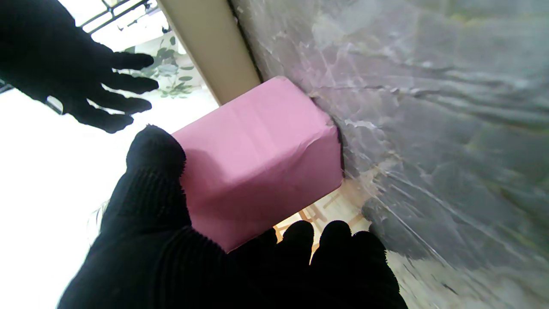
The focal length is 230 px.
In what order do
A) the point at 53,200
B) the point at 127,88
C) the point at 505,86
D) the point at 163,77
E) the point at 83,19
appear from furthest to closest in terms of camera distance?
the point at 83,19 > the point at 163,77 > the point at 53,200 > the point at 127,88 > the point at 505,86

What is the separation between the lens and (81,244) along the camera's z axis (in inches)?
18.54

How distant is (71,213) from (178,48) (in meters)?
0.756

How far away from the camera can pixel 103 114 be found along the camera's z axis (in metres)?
0.263

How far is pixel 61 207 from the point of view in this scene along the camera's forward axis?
0.548m

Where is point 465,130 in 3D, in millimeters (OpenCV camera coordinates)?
(41, -6, 49)

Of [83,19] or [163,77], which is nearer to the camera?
[163,77]

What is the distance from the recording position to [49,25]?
220 millimetres

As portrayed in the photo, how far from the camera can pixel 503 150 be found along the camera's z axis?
0.142ft

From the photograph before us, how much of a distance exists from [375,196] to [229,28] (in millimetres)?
150

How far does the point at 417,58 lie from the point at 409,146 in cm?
2.8

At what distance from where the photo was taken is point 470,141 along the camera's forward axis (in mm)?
49

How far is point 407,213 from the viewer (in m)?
0.093

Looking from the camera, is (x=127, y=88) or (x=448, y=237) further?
(x=127, y=88)

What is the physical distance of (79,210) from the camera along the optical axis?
538 millimetres

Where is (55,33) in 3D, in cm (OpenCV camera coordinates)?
(-20.7, -12.1, 22.4)

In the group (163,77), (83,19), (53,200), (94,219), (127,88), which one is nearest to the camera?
(127,88)

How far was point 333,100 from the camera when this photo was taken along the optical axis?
0.325 ft

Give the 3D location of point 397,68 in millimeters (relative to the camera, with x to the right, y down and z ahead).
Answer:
(31, -22, 57)

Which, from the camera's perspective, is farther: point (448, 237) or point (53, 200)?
point (53, 200)

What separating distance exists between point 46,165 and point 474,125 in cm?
91.5

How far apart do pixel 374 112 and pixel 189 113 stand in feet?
2.514

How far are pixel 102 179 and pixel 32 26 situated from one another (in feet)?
1.603
